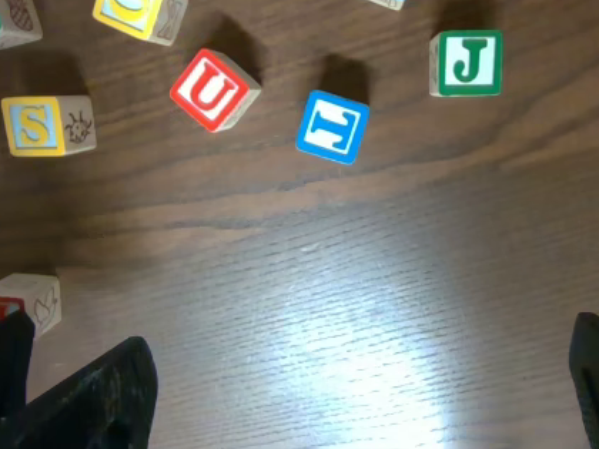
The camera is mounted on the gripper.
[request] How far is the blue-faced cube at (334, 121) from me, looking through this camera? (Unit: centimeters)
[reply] 22.7
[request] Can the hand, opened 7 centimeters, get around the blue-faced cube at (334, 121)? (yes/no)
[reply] yes
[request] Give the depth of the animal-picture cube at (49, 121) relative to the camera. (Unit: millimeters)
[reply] 232
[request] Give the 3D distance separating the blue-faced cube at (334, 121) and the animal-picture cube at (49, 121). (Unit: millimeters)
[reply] 145
